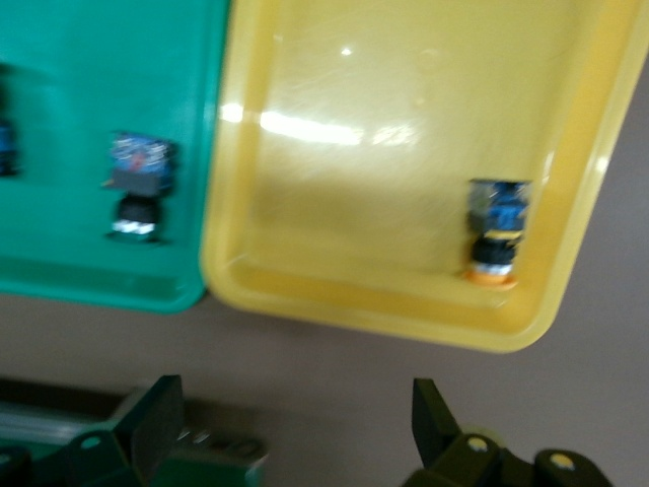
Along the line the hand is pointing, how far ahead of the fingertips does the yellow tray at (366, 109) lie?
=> I'd say 0.136 m.
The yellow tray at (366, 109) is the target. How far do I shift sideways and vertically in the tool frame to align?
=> Go 0.040 m right and 0.143 m up.
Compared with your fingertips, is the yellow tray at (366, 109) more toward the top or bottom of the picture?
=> The yellow tray at (366, 109) is closer to the top edge than the fingertips.
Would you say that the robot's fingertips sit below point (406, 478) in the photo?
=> No.
